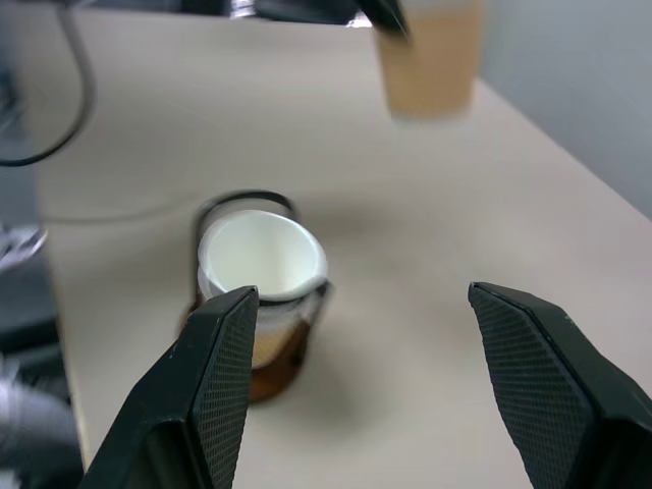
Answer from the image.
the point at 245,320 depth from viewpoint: 9.2cm
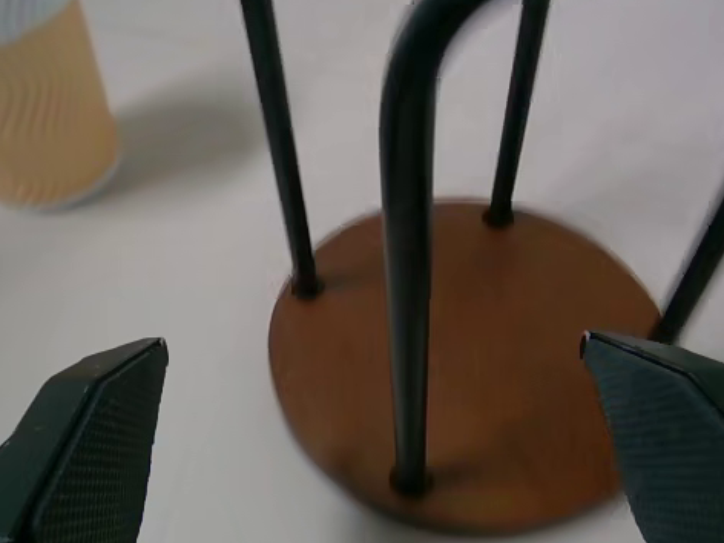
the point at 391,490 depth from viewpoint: 14.7cm
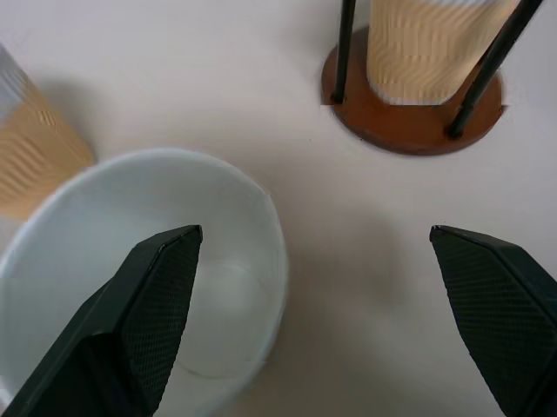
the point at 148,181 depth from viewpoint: 11.2cm
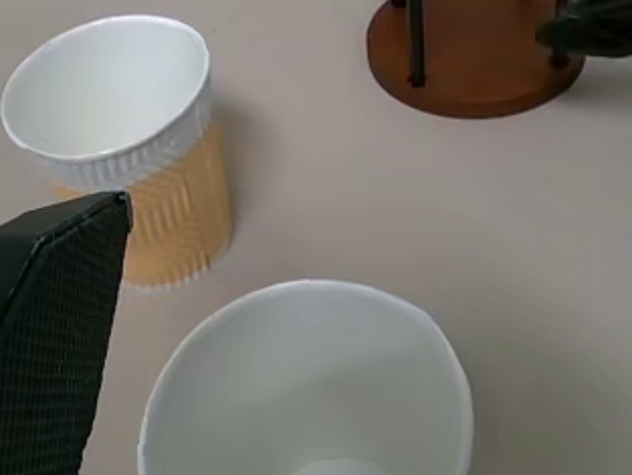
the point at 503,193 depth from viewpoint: 32.2cm
